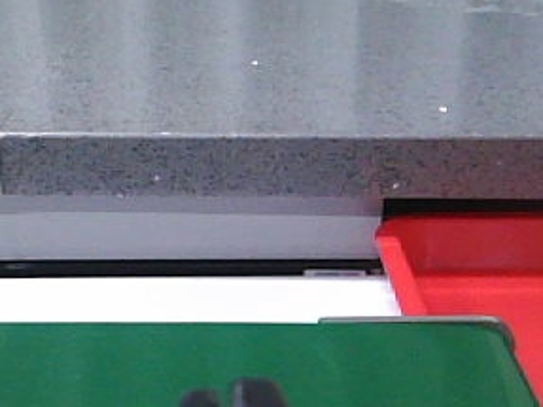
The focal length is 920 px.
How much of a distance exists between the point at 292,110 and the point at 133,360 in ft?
0.81

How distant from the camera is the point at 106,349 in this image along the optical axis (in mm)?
359

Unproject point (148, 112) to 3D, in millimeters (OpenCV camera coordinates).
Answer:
(-74, -55, 557)

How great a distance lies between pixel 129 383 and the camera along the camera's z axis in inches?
13.34

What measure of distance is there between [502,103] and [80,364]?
33.5 cm

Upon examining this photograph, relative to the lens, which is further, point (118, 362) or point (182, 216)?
point (182, 216)

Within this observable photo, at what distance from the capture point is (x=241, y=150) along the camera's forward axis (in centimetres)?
52.3

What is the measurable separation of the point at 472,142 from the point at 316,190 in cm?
9.0

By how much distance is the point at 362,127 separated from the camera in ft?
1.75

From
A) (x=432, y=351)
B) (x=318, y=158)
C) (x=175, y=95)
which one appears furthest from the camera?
(x=175, y=95)

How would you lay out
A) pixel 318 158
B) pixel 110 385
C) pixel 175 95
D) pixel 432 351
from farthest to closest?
pixel 175 95
pixel 318 158
pixel 432 351
pixel 110 385

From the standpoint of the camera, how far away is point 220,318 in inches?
20.33

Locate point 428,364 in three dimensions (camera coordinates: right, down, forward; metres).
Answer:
(0.059, 0.061, 0.353)

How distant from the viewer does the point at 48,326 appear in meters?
0.37

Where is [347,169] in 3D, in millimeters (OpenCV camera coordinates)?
(43, -19, 526)

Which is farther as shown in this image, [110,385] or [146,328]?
[146,328]

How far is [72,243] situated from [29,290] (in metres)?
0.04

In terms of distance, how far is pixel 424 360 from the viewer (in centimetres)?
35.6

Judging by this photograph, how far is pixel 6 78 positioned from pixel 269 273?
225 millimetres

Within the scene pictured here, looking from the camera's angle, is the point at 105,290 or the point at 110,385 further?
the point at 105,290

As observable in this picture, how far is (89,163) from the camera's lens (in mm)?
526

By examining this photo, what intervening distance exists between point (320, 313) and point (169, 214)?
0.358 feet

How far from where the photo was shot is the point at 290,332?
37.2 centimetres
